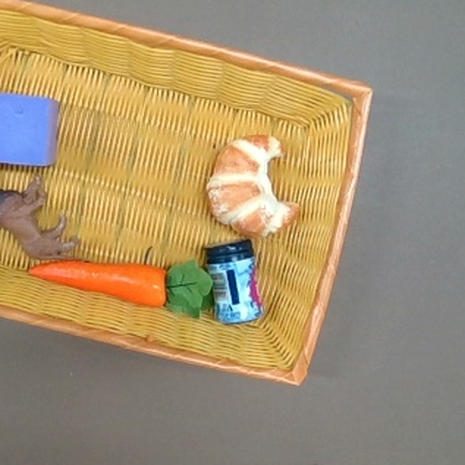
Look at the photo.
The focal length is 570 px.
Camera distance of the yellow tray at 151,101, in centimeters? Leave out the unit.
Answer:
56.5
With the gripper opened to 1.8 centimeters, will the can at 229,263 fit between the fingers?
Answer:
No
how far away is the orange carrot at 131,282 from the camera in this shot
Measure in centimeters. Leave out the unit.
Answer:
56.3
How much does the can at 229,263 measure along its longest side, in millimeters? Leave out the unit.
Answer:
76
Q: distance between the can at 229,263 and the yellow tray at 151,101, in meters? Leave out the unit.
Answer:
0.178
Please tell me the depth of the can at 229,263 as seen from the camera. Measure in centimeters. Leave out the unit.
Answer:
54.5
